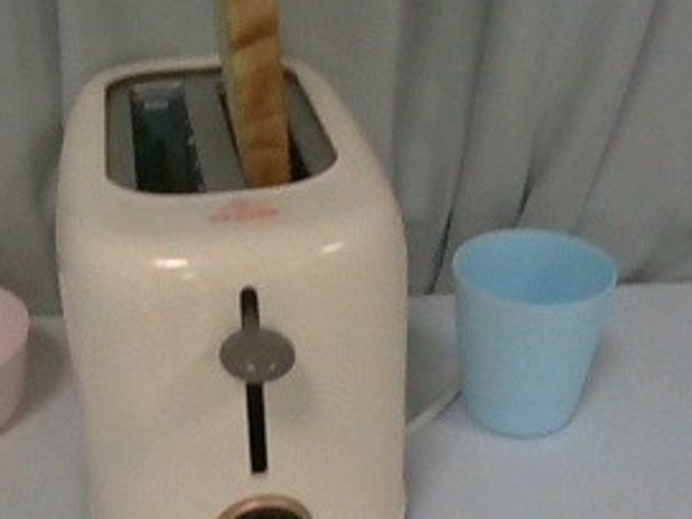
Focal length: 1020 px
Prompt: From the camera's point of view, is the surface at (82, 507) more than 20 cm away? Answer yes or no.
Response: yes

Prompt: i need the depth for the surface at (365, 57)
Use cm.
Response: 50.8 cm

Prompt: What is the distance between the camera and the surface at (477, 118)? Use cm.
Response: 55.3 cm

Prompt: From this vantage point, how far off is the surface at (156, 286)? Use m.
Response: 0.335 m

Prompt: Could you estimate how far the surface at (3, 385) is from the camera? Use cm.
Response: 49.6 cm

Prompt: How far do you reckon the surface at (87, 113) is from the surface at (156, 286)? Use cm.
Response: 15.0 cm

